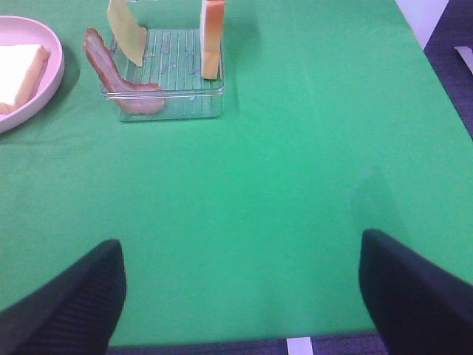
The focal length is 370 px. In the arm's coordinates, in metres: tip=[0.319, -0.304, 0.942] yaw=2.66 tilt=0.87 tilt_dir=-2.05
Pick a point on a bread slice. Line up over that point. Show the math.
Bread slice: at (211, 44)
Spot straight below the gripper: (232, 326)
Offset right in the picture: about -0.024 m
Offset up in the picture: about 0.294 m
Picture right, in the arm's axes = (cos(yaw), sin(yaw)) = (cos(2.66), sin(2.66)) = (-0.886, 0.463)
Picture up, in the arm's axes = (-sin(yaw), cos(yaw)) = (-0.463, -0.886)
Move = offset right * picture right + offset up * picture up = -0.024 * (-0.886, 0.463) + 0.294 * (-0.463, -0.886) = (-0.115, -0.272) m
New position = tip + move = (0.319, -0.304) + (-0.115, -0.272) = (0.204, -0.576) m
Distance to move = sqrt((-0.115)^2 + (-0.272)^2) = 0.295 m
Lined up before the move (within 0.02 m)? 0.295 >= 0.02, so no
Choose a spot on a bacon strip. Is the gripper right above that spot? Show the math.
Bacon strip: at (99, 55)
Spot straight below the gripper: (232, 326)
Offset right in the picture: about -0.140 m
Offset up in the picture: about 0.259 m
Picture right, in the arm's axes = (cos(yaw), sin(yaw)) = (cos(2.66), sin(2.66)) = (-0.886, 0.463)
Picture up, in the arm's axes = (-sin(yaw), cos(yaw)) = (-0.463, -0.886)
Move = offset right * picture right + offset up * picture up = -0.140 * (-0.886, 0.463) + 0.259 * (-0.463, -0.886) = (0.004, -0.294) m
New position = tip + move = (0.319, -0.304) + (0.004, -0.294) = (0.323, -0.598) m
Distance to move = sqrt(0.004^2 + (-0.294)^2) = 0.294 m
Lined up (within 0.02 m)? 0.294 >= 0.02, so no
